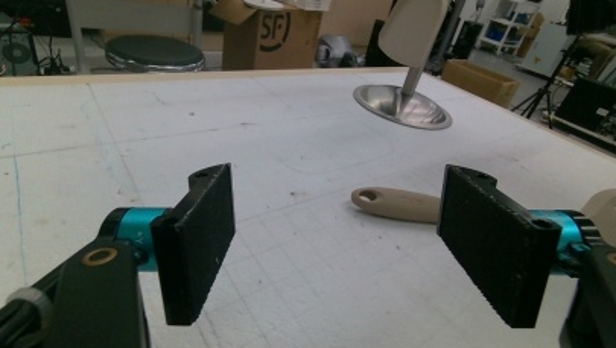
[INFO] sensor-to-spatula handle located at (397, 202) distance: 26 cm
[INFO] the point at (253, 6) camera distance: 161 cm
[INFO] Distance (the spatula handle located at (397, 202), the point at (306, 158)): 10 cm
